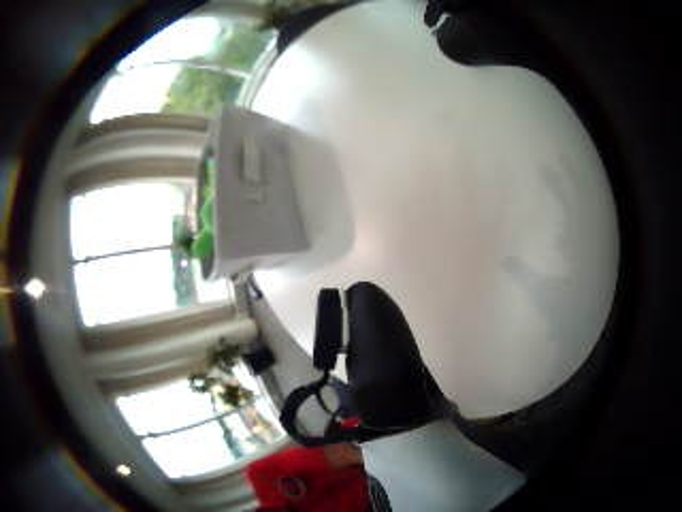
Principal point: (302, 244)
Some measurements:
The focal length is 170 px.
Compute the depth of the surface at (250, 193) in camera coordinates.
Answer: 8.9in, roughly.
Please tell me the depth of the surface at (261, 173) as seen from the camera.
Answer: Roughly 9.8in.
